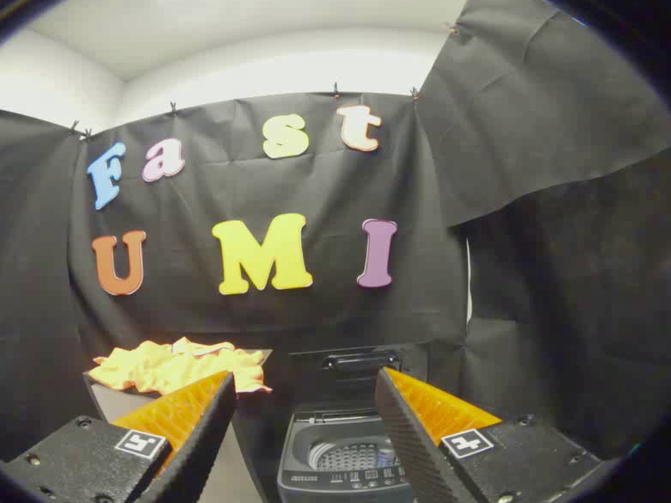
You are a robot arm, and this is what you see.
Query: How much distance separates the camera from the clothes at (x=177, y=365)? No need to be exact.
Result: About 47cm
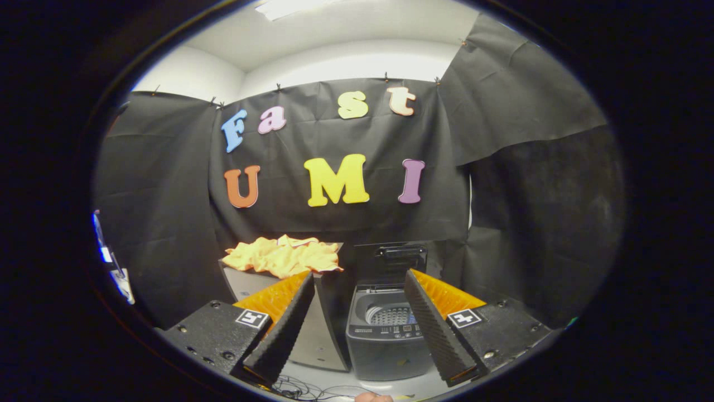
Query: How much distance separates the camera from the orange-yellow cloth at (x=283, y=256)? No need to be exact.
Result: About 50cm
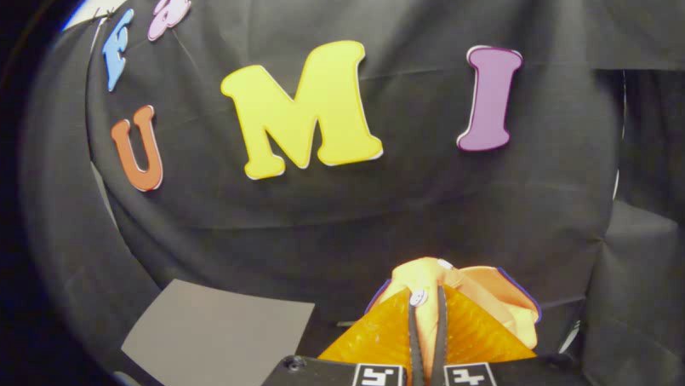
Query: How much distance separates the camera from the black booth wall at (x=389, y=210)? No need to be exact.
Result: About 69cm
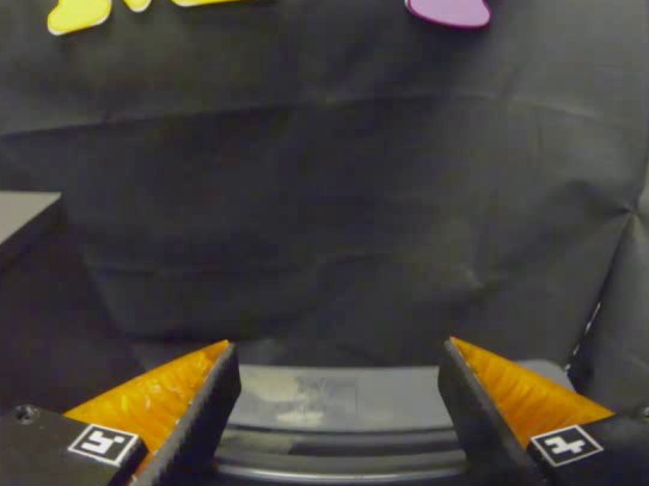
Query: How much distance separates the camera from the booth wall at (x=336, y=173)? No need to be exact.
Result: About 60cm
